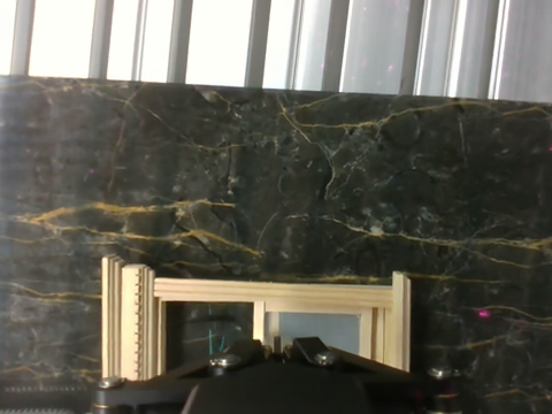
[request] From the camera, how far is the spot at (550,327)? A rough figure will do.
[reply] 0.27 m
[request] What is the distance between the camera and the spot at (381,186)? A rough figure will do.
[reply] 0.27 m
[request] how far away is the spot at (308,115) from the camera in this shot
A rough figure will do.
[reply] 0.27 m
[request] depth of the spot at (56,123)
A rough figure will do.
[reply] 0.27 m
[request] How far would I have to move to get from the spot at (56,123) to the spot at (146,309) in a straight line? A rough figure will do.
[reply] 0.11 m
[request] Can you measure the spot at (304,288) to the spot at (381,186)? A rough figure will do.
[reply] 0.07 m
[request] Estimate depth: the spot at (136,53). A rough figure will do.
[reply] 0.27 m
